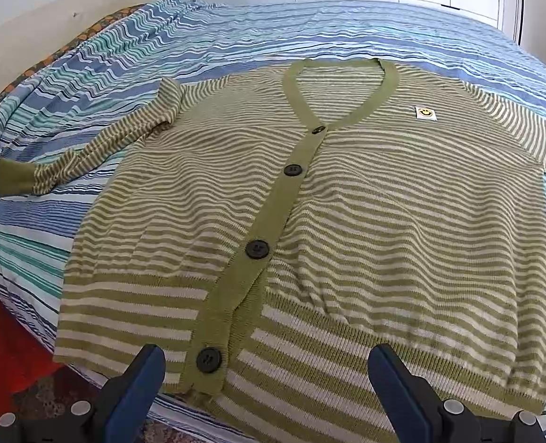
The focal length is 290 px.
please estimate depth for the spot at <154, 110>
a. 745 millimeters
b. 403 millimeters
b

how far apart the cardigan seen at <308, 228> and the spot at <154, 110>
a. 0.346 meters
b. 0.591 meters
a

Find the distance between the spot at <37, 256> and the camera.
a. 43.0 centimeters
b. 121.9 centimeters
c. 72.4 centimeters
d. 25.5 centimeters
d

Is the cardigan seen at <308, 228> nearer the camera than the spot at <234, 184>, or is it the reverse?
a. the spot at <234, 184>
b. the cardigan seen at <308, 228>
b

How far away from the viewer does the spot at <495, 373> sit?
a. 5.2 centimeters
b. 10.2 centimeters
b

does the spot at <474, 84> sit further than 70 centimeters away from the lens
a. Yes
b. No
b

